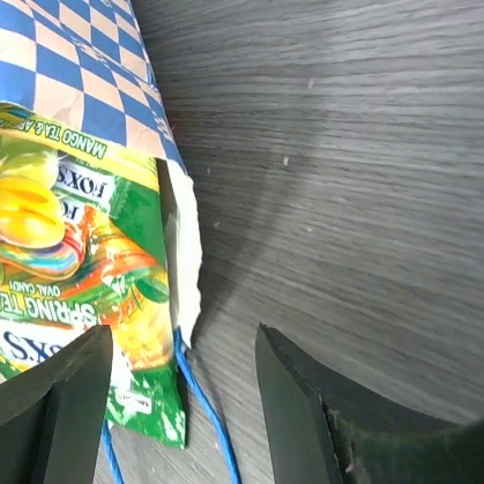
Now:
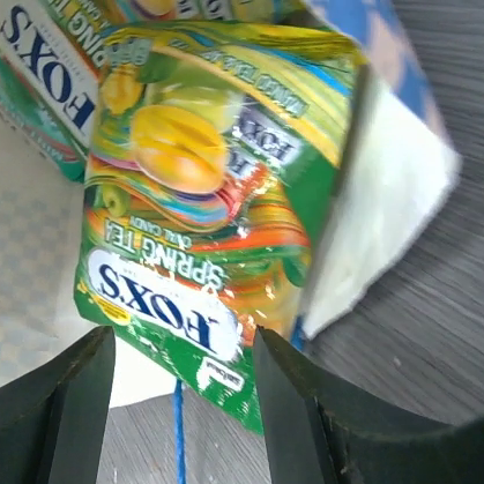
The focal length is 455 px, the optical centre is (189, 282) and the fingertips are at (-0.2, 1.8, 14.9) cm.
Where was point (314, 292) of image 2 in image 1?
[179, 303]
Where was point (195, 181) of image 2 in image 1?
[44, 236]
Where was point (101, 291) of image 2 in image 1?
[13, 357]
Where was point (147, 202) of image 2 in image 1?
[16, 266]
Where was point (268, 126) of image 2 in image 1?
[82, 172]
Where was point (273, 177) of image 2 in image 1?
[101, 214]
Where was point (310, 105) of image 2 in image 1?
[107, 145]
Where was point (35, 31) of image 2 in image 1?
out of view
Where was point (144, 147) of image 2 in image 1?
out of view
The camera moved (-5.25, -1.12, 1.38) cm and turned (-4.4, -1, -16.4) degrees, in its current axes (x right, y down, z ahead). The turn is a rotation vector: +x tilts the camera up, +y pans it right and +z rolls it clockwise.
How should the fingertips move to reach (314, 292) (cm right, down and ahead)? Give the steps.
Same point in image 1: (179, 303)
Lens distortion: small
Corrected for the turn = (179, 303) rotated by (4.4, 1, 16.4) degrees = (186, 266)
Shift in x = 186 - 314 = -128 px
Pixels from centre = 186 - 189 = -3 px
Depth = (focal length * move right - pixels from centre * move ahead) / shift = (455 * (-5.25) - (-3) * 1.38) / (-128) = (-2388.75 - (-4.14)) / (-128) = -2384.61 / (-128) = 18.6 cm
Right of the camera = (x - centre x) * depth / focal length = (314 - 189) * 18.6 / 455 = 5.1 cm
Down from the camera = (y - centre y) * depth / focal length = (292 - 282) * 18.6 / 455 = 0.4 cm
From the fingertips = (right, down, depth) - fingertips = (5.1, 0.4, 18.6) - (-0.2, 1.8, 14.9) = (5.3, -1.4, 3.7) cm
Between the fingers? no
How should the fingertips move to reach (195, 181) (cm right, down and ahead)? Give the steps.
Same point in image 1: (44, 236)
Lens distortion: small
Corrected for the turn = (44, 236) rotated by (4.4, 1, 16.4) degrees = (75, 163)
Shift in x = 75 - 195 = -120 px
Pixels from centre = 75 - 189 = -114 px
Depth = (focal length * move right - pixels from centre * move ahead) / shift = (455 * (-5.25) - (-114) * 1.38) / (-120) = (-2388.75 - (-157.32)) / (-120) = -2231.43 / (-120) = 18.6 cm
Right of the camera = (x - centre x) * depth / focal length = (195 - 189) * 18.6 / 455 = 0.2 cm
Down from the camera = (y - centre y) * depth / focal length = (181 - 282) * 18.6 / 455 = -4.1 cm
From the fingertips = (right, down, depth) - fingertips = (0.2, -4.1, 18.6) - (-0.2, 1.8, 14.9) = (0.4, -5.9, 3.7) cm
Between the fingers? no
